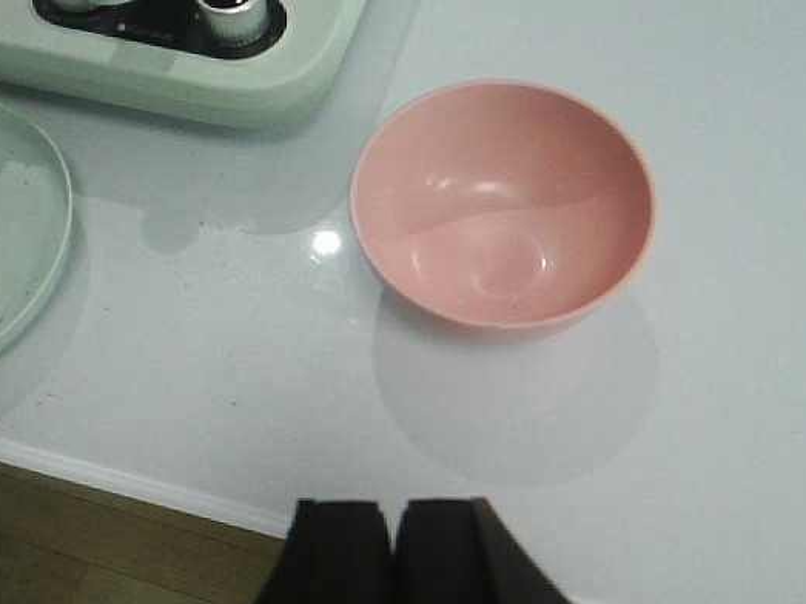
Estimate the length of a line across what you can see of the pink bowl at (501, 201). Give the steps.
Actual size ≈ 13.1 cm
Edge pixels: (350, 204), (652, 204)
Apparent size = 652 − 350 = 302 px
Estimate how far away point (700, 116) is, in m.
0.42
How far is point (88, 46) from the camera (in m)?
0.38
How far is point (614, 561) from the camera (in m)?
0.32
